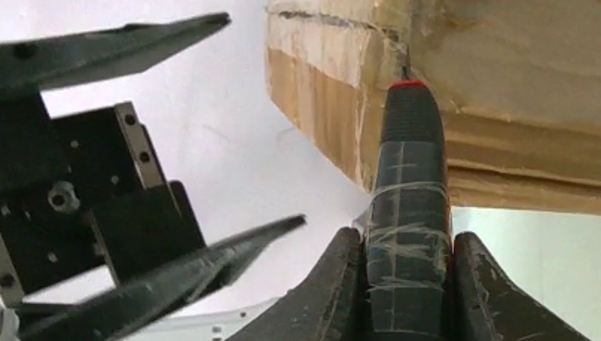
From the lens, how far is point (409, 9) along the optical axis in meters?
0.238

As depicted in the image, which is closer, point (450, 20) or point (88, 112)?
point (450, 20)

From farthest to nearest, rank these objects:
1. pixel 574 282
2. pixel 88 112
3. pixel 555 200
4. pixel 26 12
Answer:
1. pixel 26 12
2. pixel 574 282
3. pixel 88 112
4. pixel 555 200

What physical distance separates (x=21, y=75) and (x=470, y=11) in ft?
0.599

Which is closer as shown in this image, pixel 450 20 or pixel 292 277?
pixel 450 20

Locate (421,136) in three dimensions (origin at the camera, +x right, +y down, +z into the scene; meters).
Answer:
(0.028, -0.008, 0.147)

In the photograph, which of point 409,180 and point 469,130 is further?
point 469,130

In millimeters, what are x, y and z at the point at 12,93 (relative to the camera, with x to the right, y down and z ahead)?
(-116, -32, 286)

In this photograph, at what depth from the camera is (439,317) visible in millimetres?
106

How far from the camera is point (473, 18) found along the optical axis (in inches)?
9.34

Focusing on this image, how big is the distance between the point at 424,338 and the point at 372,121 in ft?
0.526

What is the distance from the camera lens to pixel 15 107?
293 millimetres

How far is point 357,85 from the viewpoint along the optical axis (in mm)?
261

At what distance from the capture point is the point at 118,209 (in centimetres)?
31.8

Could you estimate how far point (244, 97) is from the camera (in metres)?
0.896

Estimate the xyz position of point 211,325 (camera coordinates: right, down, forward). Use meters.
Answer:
(-0.079, 0.144, 0.621)

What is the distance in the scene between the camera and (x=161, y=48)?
11.39 inches

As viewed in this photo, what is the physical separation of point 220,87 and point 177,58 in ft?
0.213

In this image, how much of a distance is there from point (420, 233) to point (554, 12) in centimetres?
15.7

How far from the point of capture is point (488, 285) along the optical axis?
0.101 meters

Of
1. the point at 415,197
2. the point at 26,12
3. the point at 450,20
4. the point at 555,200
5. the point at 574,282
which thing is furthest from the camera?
the point at 26,12

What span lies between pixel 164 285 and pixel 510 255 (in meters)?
0.331

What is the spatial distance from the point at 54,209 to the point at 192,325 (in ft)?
1.122
